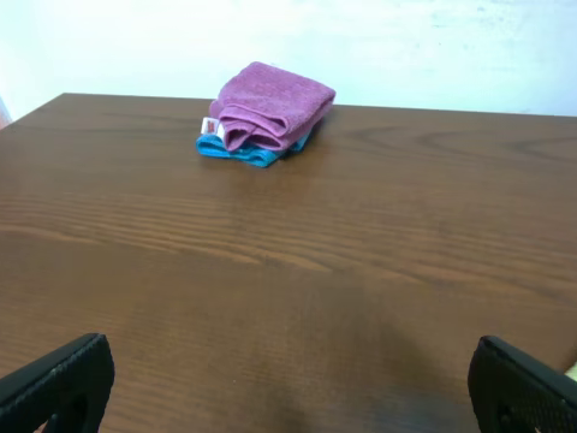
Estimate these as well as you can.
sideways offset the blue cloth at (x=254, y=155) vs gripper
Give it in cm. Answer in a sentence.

The side offset from the fingertips to the blue cloth at (x=254, y=155) works out to 4.0 cm to the left.

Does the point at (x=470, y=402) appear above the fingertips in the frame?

No.

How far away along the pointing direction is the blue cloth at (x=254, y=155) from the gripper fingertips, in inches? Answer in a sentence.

Looking down the gripper's axis, the fingertips are behind the blue cloth at (x=254, y=155) by 14.8 in.

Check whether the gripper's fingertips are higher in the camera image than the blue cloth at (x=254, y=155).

No.

